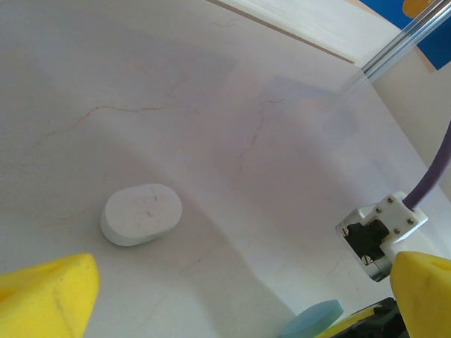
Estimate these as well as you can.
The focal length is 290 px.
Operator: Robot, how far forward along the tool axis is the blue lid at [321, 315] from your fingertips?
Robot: Approx. 3.0 inches.
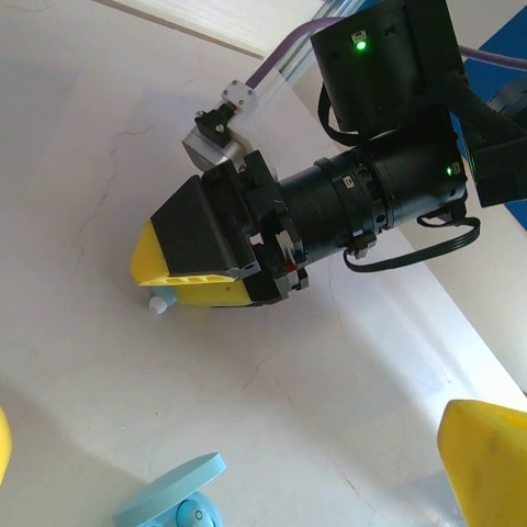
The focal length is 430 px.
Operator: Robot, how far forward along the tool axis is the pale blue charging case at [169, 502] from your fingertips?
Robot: Approx. 2.0 inches.
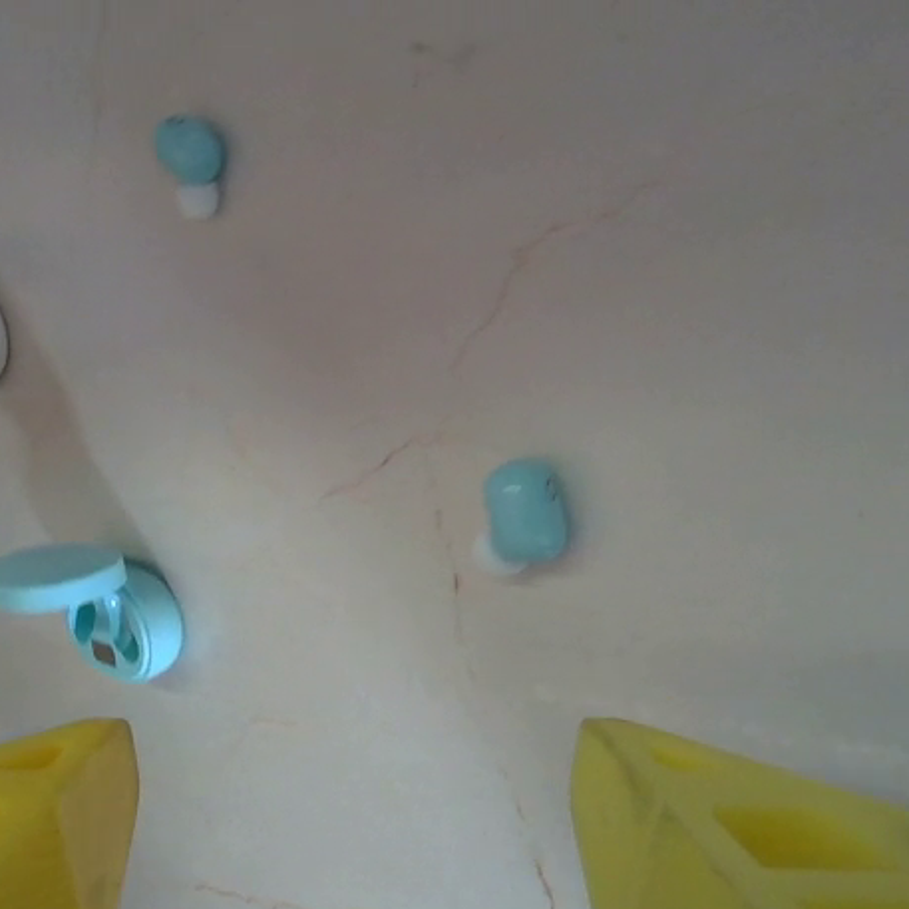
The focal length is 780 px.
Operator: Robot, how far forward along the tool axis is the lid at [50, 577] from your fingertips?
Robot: Approx. 5.4 inches.
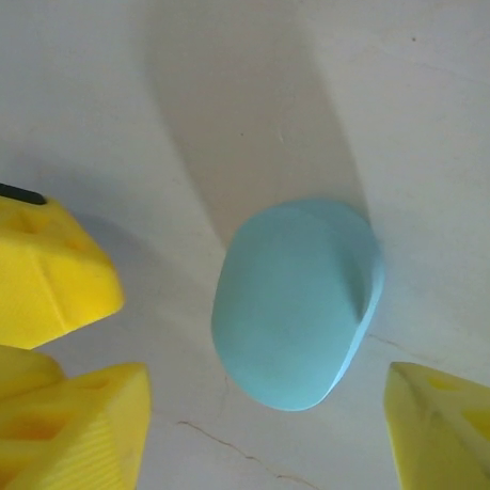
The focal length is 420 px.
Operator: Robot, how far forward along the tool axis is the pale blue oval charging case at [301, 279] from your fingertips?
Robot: Approx. 0.7 inches.
